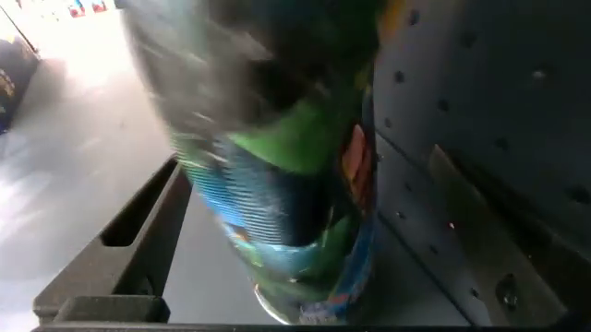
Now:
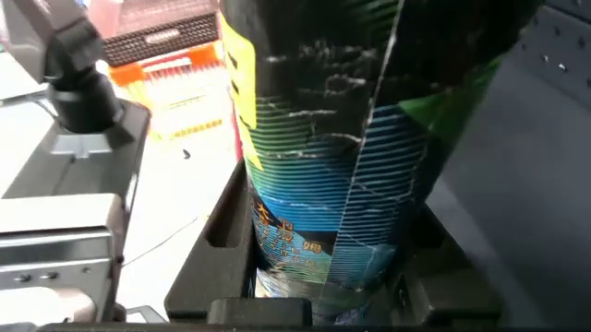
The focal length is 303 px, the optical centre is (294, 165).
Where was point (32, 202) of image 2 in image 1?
out of view
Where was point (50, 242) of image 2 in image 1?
out of view
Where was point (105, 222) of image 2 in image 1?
out of view
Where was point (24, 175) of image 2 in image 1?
out of view
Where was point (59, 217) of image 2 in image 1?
out of view
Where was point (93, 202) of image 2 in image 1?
out of view
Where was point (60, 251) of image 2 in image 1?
out of view
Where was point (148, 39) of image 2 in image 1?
out of view
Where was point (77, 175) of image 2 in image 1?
out of view
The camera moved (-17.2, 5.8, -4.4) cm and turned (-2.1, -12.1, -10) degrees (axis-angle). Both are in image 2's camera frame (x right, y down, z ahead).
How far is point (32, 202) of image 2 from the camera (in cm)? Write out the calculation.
In image 1: out of view, so can't triangulate
Depth: about 37.1 cm
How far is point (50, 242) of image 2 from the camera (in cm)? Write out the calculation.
In image 1: out of view, so can't triangulate
Depth: about 34.2 cm
